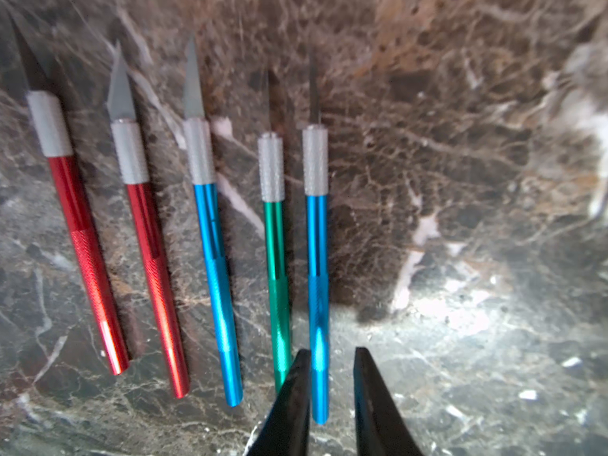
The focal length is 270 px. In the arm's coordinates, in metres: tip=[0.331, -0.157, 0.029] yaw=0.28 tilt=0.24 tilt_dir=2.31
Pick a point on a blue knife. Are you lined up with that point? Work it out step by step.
Blue knife: at (316, 269)
Spot straight below the gripper: (334, 338)
Offset right in the image ≈ -0.006 m
Offset up in the image ≈ 0.030 m
Image right, in the arm's axes = (cos(yaw), sin(yaw)) = (cos(0.28), sin(0.28)) = (0.961, 0.276)
Image up, in the arm's axes = (-sin(yaw), cos(yaw)) = (-0.276, 0.961)
Move = offset right × image right + offset up × image up = -0.006 × (0.961, 0.276) + 0.030 × (-0.276, 0.961) = (-0.014, 0.027) m
New position = tip + move = (0.331, -0.157) + (-0.014, 0.027) = (0.317, -0.130) m
Distance to move = √((-0.014)² + 0.027²) = 0.030 m
Lined up (within 0.02 m)? 0.030 ≥ 0.02, so no
